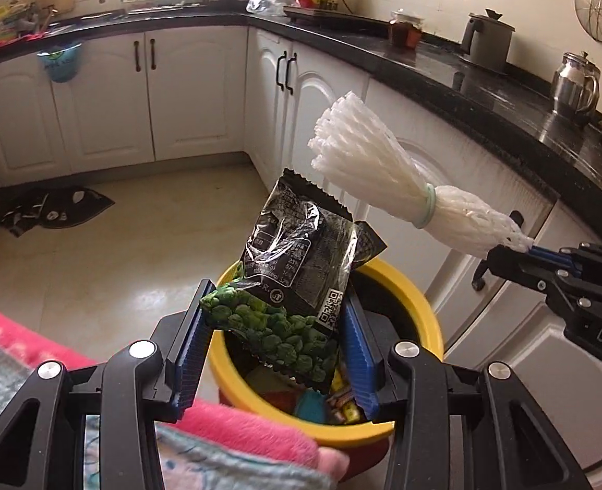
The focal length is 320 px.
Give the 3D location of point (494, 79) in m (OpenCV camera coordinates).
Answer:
(0.442, -0.347, 0.547)

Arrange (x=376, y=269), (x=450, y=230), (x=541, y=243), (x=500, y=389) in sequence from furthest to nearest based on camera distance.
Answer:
(x=376, y=269), (x=541, y=243), (x=450, y=230), (x=500, y=389)

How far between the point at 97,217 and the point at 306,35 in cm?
105.9

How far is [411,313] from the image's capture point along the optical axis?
0.389m

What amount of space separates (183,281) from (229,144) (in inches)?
27.55

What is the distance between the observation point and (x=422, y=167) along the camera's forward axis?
1.488 ft

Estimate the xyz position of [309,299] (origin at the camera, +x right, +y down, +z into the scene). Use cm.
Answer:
(0.3, 1.7, 10.1)

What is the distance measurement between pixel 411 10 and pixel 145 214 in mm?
1354

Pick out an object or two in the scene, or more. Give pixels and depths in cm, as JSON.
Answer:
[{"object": "yellow bin", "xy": [424, 314], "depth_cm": 37.3}]

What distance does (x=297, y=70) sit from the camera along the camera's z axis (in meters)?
0.781

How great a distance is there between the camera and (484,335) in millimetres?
384

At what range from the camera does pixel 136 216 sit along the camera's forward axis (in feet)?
3.835

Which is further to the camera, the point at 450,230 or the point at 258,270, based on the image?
the point at 450,230

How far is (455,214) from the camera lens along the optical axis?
0.522ft

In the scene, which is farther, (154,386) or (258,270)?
(258,270)

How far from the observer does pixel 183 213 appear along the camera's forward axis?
1221 millimetres

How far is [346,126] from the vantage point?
14.6cm

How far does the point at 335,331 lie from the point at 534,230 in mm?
322
